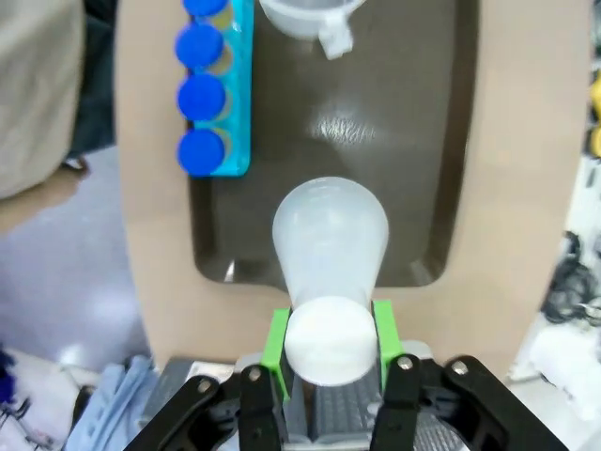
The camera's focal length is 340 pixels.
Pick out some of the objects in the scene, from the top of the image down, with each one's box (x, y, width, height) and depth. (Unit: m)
1. brown tray: [190, 0, 289, 288], 0.333 m
2. black cable: [541, 231, 60, 96], 0.585 m
3. light blue cloth: [65, 357, 94, 94], 1.112 m

